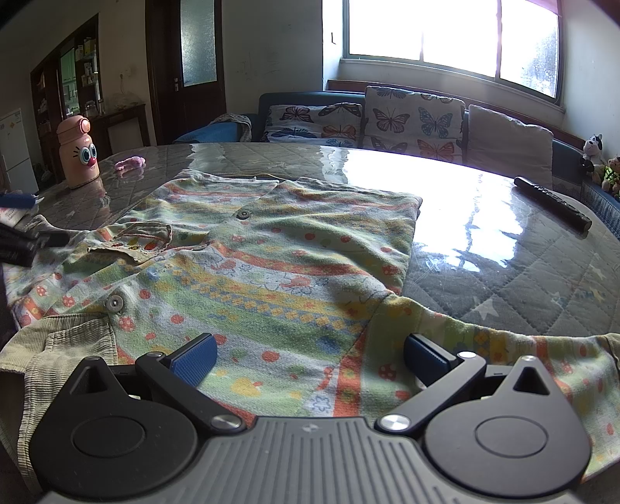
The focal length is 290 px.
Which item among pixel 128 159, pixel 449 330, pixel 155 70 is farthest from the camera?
pixel 155 70

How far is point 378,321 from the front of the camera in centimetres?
15.2

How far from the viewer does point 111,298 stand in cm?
15.6

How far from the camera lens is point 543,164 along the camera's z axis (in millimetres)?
1175

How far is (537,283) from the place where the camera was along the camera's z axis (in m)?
0.194

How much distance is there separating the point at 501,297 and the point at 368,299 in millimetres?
112

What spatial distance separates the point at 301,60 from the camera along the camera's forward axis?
156.7 cm

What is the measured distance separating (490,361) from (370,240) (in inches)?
5.25

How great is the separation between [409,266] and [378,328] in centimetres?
8.2

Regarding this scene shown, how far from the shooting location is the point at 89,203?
1.139 feet

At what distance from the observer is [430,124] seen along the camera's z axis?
4.466ft

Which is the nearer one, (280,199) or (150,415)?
(150,415)

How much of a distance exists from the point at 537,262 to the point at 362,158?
0.317m

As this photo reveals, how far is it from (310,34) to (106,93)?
7.228 ft

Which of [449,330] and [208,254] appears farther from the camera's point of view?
[208,254]

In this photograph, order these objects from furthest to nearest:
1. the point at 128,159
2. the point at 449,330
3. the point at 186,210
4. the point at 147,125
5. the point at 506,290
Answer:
the point at 147,125 > the point at 128,159 > the point at 186,210 > the point at 506,290 > the point at 449,330

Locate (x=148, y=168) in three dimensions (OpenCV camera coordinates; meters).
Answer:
(-0.302, -0.187, 0.456)

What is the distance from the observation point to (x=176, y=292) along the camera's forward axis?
188 millimetres

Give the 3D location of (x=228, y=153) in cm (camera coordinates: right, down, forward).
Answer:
(-15.1, -21.3, 48.9)

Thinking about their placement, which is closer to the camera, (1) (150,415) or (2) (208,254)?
(1) (150,415)

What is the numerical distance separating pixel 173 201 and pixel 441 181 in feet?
1.199

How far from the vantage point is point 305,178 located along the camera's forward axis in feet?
1.163

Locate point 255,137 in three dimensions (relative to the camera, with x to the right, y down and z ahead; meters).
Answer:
(-0.352, -0.845, 1.698)
